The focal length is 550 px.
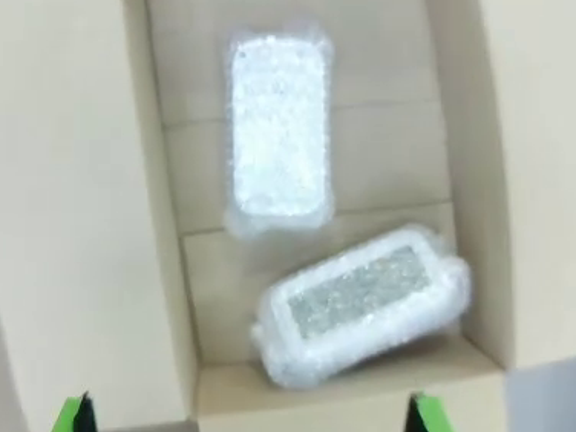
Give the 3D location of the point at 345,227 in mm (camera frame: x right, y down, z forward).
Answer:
(50, 10, 485)

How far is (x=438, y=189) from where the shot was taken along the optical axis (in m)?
0.49

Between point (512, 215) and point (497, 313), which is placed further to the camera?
point (497, 313)

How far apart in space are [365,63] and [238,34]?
0.11 meters

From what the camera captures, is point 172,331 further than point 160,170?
No

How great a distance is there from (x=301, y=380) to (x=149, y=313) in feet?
0.44

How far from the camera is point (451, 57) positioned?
44.3cm

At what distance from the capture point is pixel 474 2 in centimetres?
37.6

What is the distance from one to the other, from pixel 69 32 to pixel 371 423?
0.35 m

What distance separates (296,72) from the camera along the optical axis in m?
0.41

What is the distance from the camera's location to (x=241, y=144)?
416mm

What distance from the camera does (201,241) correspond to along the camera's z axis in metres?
0.48

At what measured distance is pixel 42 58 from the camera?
0.34 meters

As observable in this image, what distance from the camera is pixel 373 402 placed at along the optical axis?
1.302 ft

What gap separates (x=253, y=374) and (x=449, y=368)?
0.17 meters

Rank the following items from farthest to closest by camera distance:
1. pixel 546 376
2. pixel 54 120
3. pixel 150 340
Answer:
pixel 546 376 > pixel 150 340 > pixel 54 120

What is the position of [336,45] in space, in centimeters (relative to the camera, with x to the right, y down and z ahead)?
(4.4, -14.8, 46.7)

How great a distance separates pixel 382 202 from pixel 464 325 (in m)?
0.14

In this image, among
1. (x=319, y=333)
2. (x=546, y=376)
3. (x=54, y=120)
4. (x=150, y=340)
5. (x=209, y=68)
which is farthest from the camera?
(x=546, y=376)

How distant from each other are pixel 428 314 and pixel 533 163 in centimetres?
14.0

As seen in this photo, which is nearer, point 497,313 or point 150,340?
point 150,340

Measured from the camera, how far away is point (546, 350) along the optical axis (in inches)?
15.75

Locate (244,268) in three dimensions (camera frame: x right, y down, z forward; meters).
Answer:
(-0.038, 0.046, 0.483)
